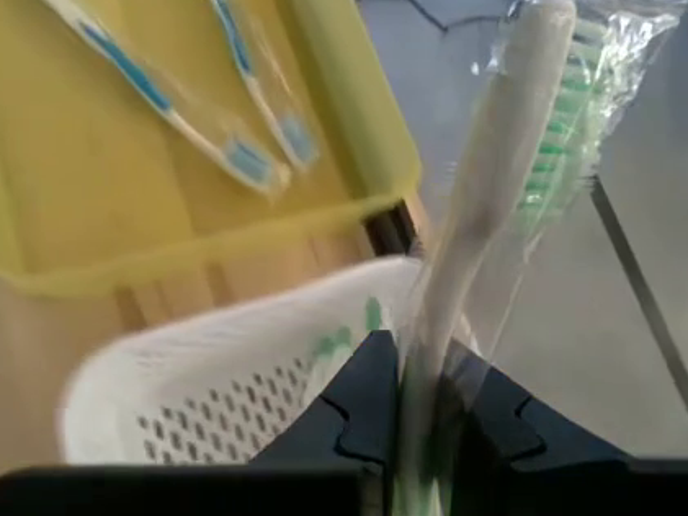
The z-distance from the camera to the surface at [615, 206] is 1660 mm.
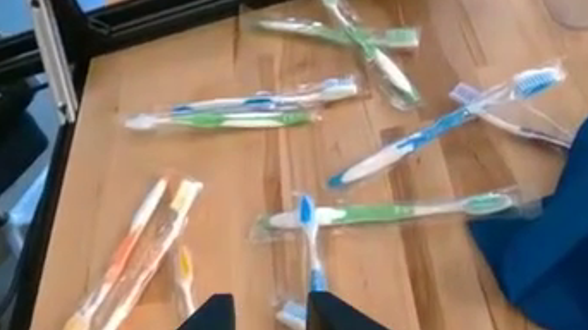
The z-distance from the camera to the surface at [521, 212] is 401 mm.
